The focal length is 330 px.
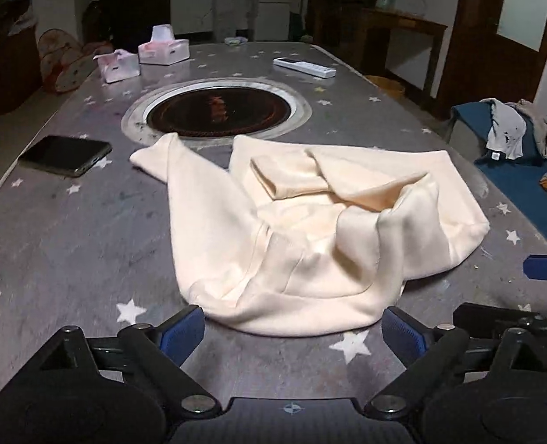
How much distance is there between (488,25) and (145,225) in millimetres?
2663

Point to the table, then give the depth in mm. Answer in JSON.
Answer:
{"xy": [51, 239], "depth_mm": 270}

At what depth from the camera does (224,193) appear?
28.2cm

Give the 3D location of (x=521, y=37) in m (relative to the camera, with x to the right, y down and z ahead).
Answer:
(1.670, -1.296, 1.475)

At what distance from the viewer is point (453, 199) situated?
0.302 meters

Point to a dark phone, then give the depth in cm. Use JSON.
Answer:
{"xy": [66, 155], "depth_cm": 37.3}

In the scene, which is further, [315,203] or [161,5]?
[161,5]

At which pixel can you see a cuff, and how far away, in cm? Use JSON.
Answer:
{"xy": [283, 175], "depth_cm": 33.3}

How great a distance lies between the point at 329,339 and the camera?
208 mm

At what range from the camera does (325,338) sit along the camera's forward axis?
20.9cm

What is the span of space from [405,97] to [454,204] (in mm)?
2744

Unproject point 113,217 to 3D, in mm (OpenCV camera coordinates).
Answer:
(-158, -5, 295)

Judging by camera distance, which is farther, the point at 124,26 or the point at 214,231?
the point at 124,26

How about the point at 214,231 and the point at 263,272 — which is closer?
the point at 263,272

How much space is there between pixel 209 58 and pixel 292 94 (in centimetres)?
35.1

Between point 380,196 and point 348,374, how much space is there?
139 mm

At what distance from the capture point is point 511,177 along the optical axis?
0.984 meters

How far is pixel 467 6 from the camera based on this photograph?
163.4cm

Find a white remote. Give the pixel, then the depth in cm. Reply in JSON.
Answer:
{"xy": [305, 68], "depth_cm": 66.8}

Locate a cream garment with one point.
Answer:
(309,230)

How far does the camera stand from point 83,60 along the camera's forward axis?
2574mm

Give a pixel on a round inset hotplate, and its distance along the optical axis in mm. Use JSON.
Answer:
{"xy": [222, 111], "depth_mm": 499}

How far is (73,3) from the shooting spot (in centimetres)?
262.8
